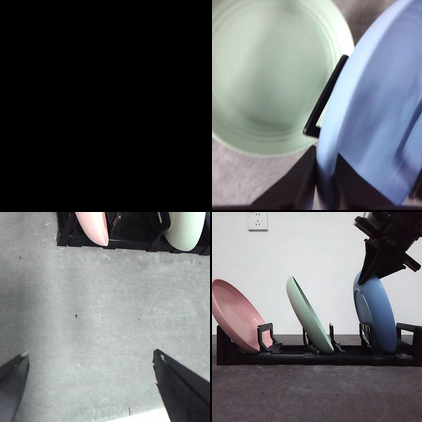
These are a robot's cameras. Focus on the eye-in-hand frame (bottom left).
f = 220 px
the rack at (x=132, y=224) horizontal side vs hand: Right.
the rack at (x=132, y=224) approach depth from the fingertips: 0.340 m.
